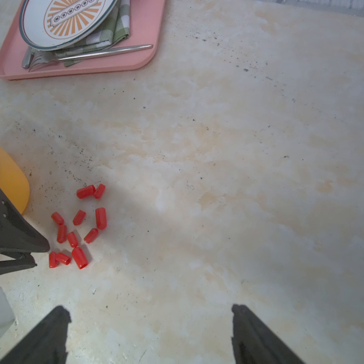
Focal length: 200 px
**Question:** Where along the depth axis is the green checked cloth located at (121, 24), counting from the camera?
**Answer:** Around 31.9 cm.

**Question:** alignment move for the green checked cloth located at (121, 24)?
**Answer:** 5.0 cm to the left, 16.5 cm up.

